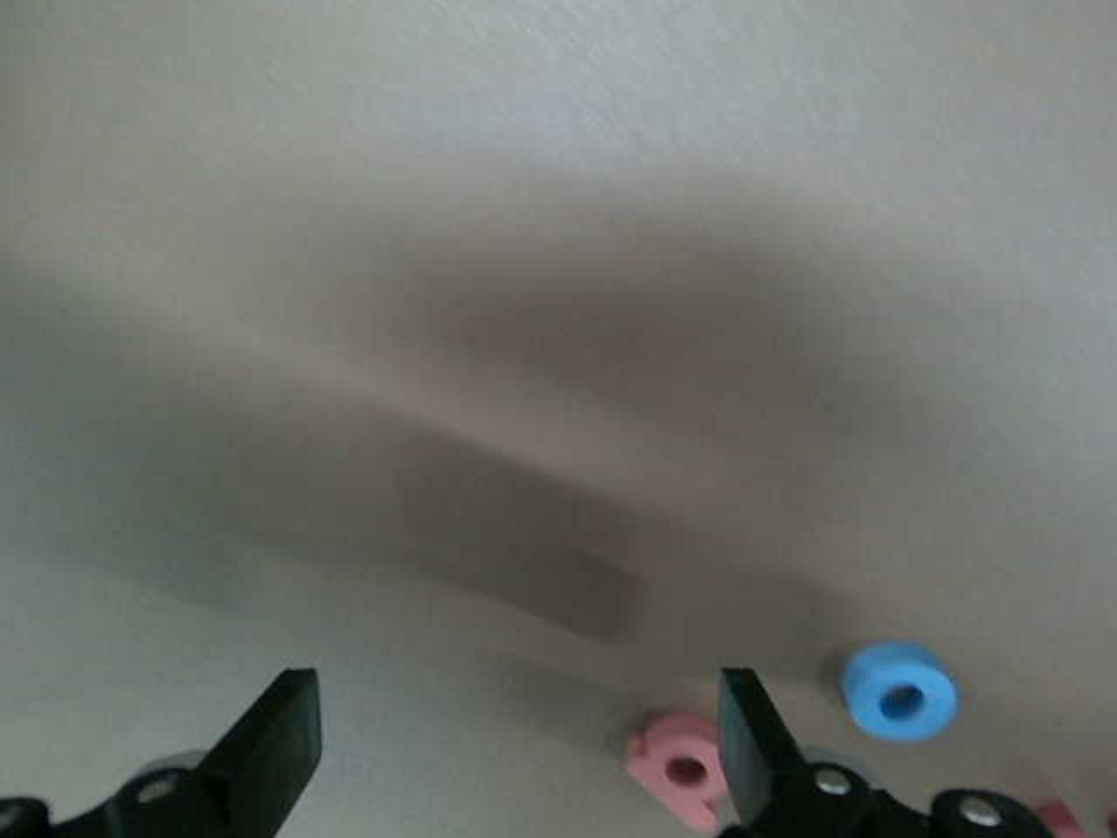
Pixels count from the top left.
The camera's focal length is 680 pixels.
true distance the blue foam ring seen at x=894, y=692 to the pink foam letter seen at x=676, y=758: 6.0 centimetres
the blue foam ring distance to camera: 17.0 centimetres
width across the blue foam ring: 2.6 centimetres
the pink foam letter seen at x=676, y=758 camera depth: 18.5 centimetres
